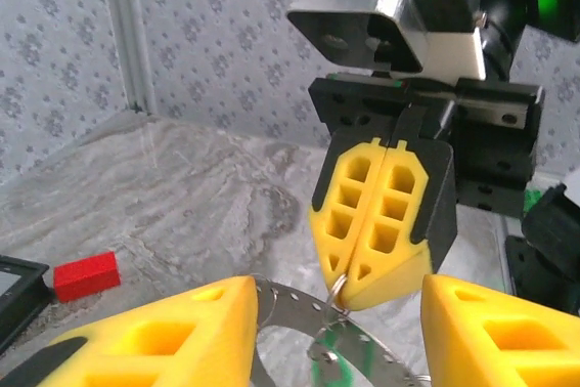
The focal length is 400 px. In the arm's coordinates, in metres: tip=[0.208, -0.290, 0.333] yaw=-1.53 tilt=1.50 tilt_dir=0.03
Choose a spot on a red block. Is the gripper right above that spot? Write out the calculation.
Red block: pixel (89, 275)
Going straight down, the gripper lands: below the image
Gap right in the image ≈ -0.252 m
Gap up in the image ≈ 0.242 m
Image right, in the arm's axes = (cos(yaw), sin(yaw)) = (cos(-1.53), sin(-1.53)) = (0.041, -0.999)
Image up, in the arm's axes = (-sin(yaw), cos(yaw)) = (0.999, 0.041)
Move = gap right × image right + gap up × image up = -0.252 × (0.041, -0.999) + 0.242 × (0.999, 0.041) = (0.231, 0.262) m
New position = tip + move = (0.208, -0.290) + (0.231, 0.262) = (0.439, -0.028) m
Length of the move = √(0.231² + 0.262²) = 0.349 m
Lined up (within 0.02 m)? 0.349 ≥ 0.02, so no
